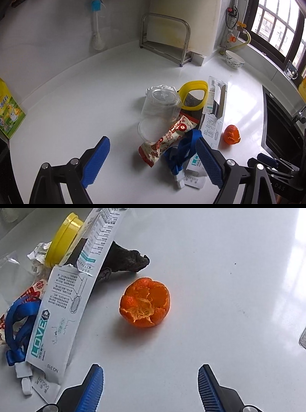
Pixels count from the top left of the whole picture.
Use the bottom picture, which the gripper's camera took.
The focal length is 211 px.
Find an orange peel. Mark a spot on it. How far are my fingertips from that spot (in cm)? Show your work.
Where the fingertips would meet: at (151, 379), depth ≈ 12.9 cm
Orange peel: at (146, 302), depth ≈ 18.1 cm
Forward = object depth - fingertip depth = 18.1 - 12.9 = 5.2 cm
Right of the fingertips ≈ -0.4 cm
Down from the fingertips ≈ -5.3 cm
Straight-line distance = √(forward² + right² + down²) = √(5.2² + (-0.4)² + (-5.3)²) = 7.4 cm
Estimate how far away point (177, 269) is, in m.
0.223
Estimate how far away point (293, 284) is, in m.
0.173
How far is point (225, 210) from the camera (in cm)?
25.8
